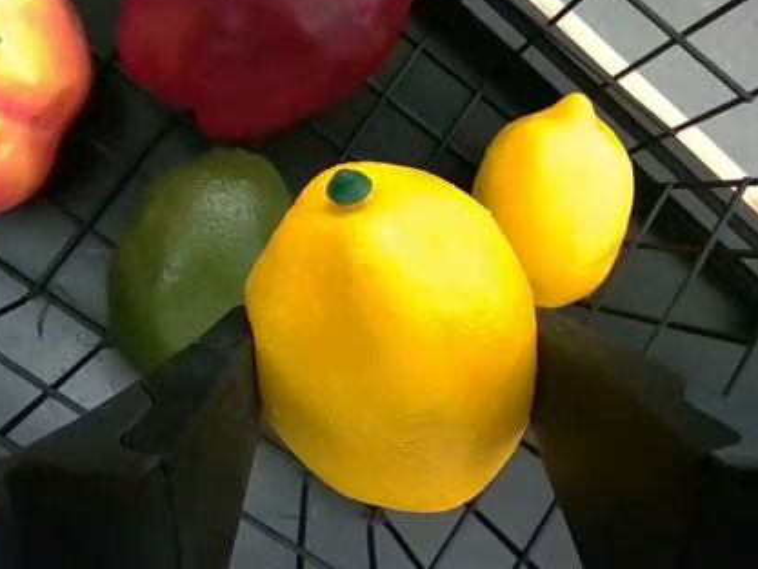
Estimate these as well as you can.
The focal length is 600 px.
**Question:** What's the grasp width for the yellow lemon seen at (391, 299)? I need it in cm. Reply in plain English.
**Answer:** Maybe 4.4 centimetres.

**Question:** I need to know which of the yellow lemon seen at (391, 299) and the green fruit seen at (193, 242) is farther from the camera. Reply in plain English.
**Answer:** The green fruit lies farther out.

